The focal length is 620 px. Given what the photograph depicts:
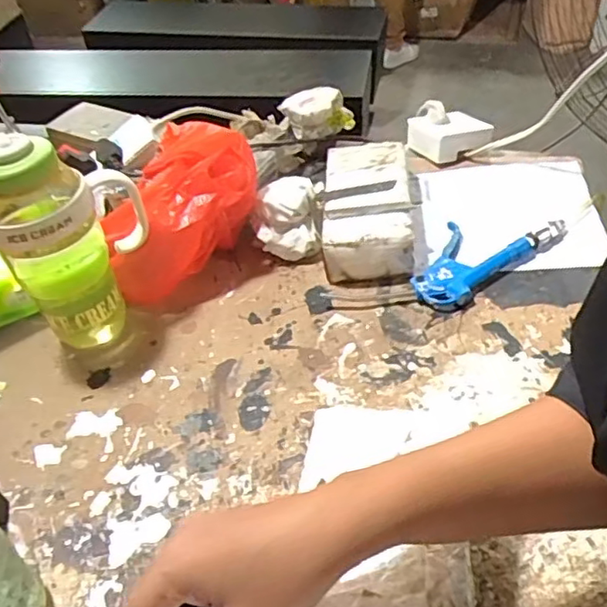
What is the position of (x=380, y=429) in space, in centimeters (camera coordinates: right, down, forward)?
(5.5, 9.0, 44.0)

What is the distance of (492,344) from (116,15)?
86.42 inches

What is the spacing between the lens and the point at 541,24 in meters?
2.226

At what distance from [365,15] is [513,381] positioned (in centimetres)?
179.8

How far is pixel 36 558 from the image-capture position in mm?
504

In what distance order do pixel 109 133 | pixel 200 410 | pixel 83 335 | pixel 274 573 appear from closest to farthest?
pixel 274 573
pixel 200 410
pixel 83 335
pixel 109 133

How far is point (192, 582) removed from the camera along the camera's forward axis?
293 millimetres

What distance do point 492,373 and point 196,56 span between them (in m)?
1.257

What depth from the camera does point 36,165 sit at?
1.813 feet

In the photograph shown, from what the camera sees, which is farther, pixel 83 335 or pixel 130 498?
pixel 83 335

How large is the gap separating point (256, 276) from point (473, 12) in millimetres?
2039

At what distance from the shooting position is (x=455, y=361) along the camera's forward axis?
0.584m

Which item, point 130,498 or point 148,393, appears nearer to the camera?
point 130,498

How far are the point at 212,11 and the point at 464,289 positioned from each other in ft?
5.476

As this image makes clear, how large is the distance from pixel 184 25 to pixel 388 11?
2.241 ft

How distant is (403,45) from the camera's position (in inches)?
88.60

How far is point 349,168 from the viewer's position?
73.4cm

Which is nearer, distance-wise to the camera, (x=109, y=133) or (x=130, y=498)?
(x=130, y=498)

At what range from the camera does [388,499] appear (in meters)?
0.303

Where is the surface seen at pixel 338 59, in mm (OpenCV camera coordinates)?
(83, -581, 1466)

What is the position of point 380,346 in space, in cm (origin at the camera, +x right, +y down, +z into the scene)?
(7.6, 4.3, 61.3)

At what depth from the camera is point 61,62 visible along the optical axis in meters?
1.776

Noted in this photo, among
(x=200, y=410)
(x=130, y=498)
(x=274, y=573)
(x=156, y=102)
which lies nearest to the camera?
(x=274, y=573)
